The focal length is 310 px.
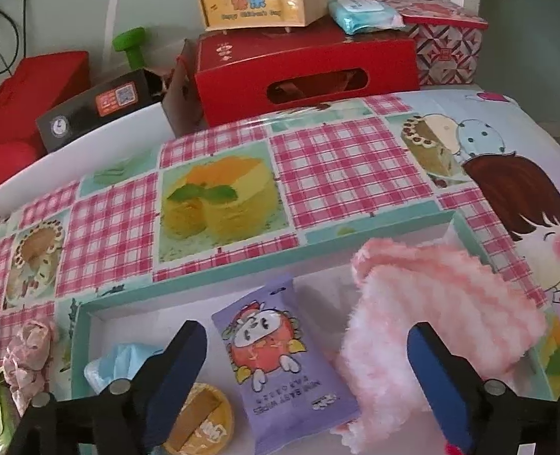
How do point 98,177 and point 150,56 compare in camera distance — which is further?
point 150,56

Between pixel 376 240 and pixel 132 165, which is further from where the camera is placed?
pixel 132 165

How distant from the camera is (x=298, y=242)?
0.234 meters

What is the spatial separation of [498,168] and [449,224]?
0.114 m

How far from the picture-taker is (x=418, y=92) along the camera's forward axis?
345 mm

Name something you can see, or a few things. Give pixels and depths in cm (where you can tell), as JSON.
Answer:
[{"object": "round yellow tin", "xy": [204, 428], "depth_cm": 14.4}, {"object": "crumpled blue mask", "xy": [120, 363], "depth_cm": 16.8}, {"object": "purple wipes pack", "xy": [284, 363], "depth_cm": 15.5}, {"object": "shallow teal-rimmed tray", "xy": [249, 269], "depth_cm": 20.3}, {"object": "fluffy pink-and-white towel", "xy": [428, 319]}, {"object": "counter", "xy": [328, 160], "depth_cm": 28.3}]

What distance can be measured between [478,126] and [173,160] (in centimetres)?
34.6

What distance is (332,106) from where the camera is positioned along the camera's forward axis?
1.116 ft

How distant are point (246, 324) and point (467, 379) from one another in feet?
0.442

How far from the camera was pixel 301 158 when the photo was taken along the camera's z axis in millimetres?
289

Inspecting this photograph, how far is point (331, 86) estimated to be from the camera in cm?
41.0

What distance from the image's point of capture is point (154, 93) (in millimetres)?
365

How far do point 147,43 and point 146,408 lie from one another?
2.280ft

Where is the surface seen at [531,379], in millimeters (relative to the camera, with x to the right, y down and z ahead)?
(152, 92, 121)

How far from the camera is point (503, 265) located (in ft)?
0.621

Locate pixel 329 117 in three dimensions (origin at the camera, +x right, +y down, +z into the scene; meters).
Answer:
(0.054, -0.123, 0.324)

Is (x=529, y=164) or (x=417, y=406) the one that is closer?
(x=417, y=406)

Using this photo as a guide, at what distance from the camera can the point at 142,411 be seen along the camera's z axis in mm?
57
